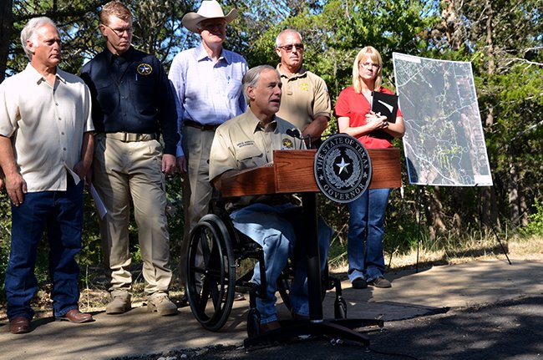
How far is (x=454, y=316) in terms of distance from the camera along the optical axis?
471 cm

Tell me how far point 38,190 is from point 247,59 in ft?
37.2

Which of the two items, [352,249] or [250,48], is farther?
[250,48]

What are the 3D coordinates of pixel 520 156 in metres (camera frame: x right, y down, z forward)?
(5.07, -0.48, 16.02)

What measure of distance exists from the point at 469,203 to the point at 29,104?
15105mm

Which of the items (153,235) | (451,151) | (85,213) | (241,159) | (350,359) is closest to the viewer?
(350,359)

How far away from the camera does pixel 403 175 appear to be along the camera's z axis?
1552 cm

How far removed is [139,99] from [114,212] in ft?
2.59

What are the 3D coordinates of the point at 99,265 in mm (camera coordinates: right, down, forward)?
(-2028, 1006, 9297)

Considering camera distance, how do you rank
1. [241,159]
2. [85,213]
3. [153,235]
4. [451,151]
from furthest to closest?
[85,213], [451,151], [153,235], [241,159]

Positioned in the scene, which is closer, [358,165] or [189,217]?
[358,165]

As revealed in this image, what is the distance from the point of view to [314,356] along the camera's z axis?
379 centimetres

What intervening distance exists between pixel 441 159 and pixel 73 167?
3501 millimetres

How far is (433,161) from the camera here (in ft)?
23.3

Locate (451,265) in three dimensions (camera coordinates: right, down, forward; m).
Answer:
(1.63, 0.77, 7.11)

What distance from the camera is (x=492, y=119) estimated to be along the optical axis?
15633mm

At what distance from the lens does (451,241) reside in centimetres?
991

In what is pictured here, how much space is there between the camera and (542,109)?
14789 millimetres

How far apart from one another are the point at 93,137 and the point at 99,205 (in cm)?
48

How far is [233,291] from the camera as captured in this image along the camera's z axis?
431cm

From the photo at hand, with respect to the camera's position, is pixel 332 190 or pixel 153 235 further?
pixel 153 235

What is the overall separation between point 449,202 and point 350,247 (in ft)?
43.2

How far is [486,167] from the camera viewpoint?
293 inches
